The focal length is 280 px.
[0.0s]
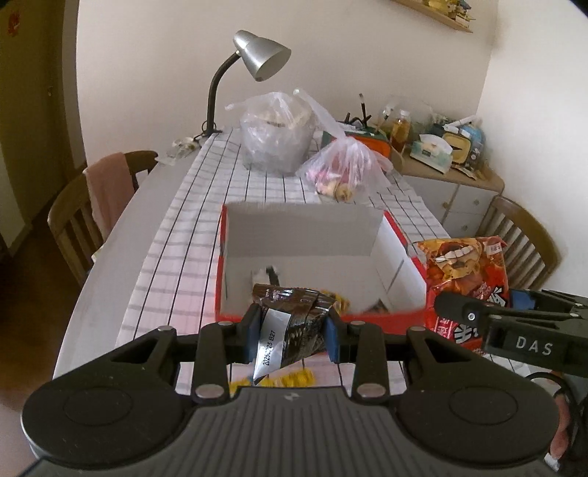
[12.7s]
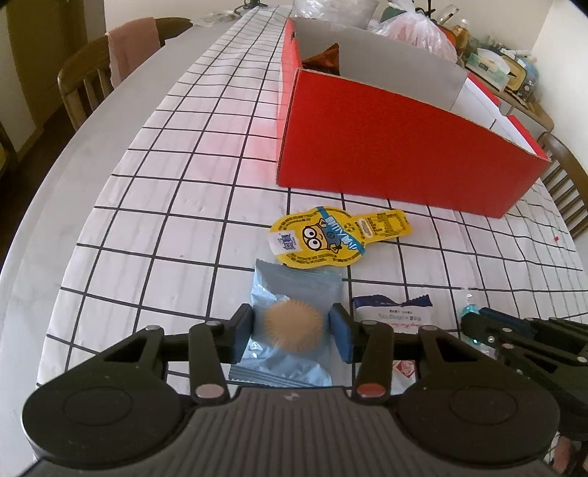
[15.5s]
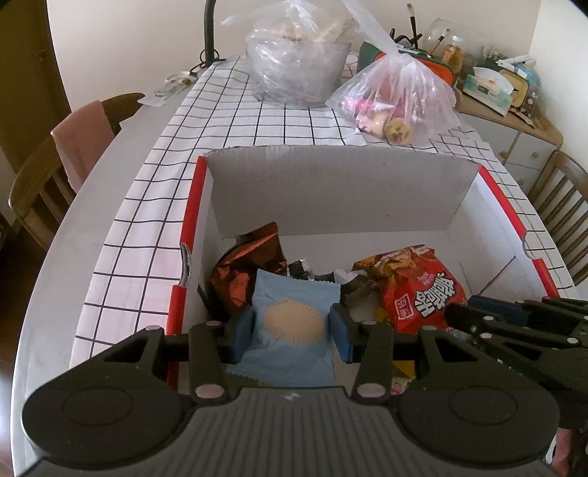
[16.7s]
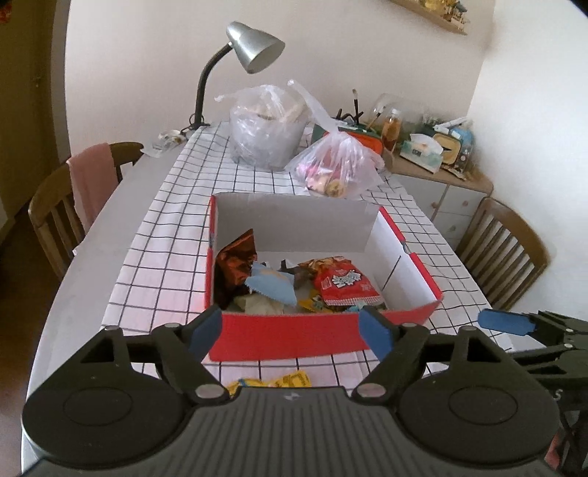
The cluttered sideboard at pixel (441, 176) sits 0.944m from the camera.
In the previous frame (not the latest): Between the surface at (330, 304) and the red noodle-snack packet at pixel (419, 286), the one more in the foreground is the surface at (330, 304).
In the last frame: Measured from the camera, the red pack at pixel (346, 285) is 0.372m away.
